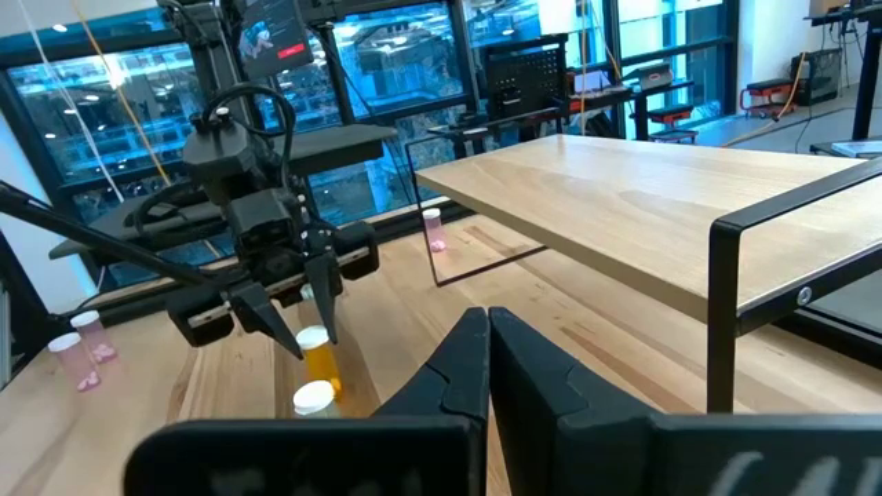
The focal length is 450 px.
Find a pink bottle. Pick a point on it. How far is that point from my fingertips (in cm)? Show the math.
Where the fingertips would meet: at (493, 326), depth ≈ 10.9 cm
Pink bottle: at (65, 345), depth ≈ 46.6 cm
Ahead = object depth - fingertip depth = 46.6 - 10.9 = 35.7 cm
Right of the fingertips ≈ -41.8 cm
Down from the fingertips ≈ 8.2 cm
Distance = sqrt(ahead^2 + right^2 + down^2) = sqrt(35.7^2 + (-41.8)^2 + 8.2^2) = 55.6 cm
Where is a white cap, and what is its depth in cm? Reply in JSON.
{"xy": [310, 338], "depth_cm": 36.5}
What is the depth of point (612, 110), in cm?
333.3
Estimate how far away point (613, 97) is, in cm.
274.1
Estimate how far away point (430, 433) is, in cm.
3.4
